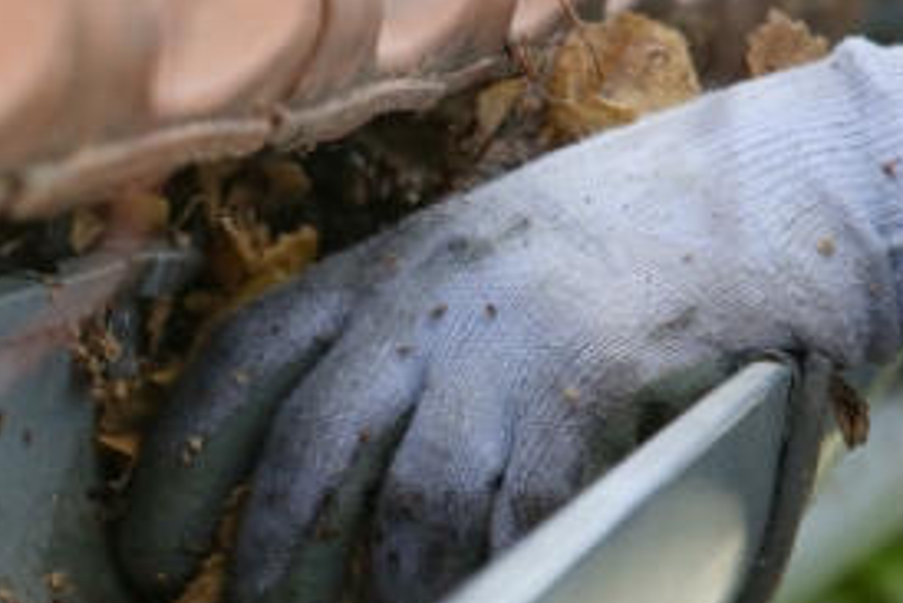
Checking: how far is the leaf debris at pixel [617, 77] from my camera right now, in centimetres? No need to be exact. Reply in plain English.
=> The distance from the camera to the leaf debris at pixel [617, 77] is 67 cm.
